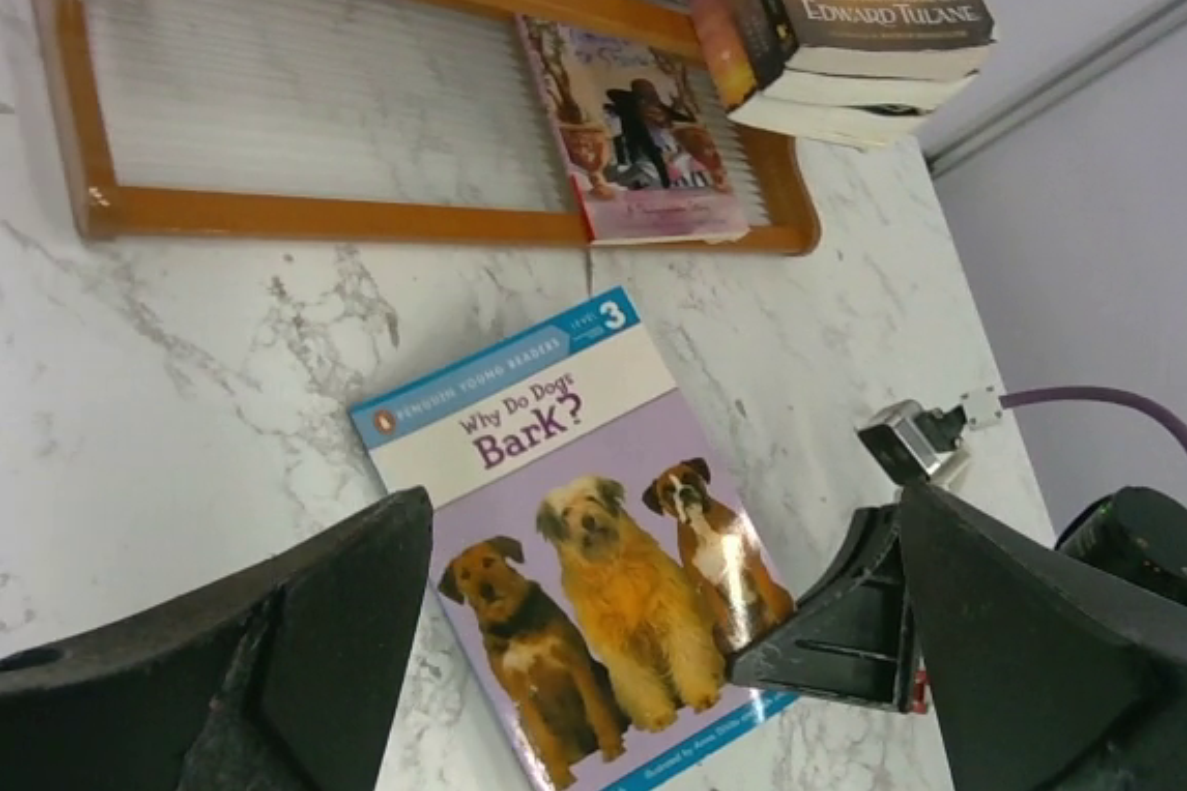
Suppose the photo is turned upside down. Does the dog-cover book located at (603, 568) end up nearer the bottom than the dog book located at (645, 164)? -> no
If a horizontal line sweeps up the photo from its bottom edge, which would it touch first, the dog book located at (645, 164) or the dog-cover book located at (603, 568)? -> the dog-cover book
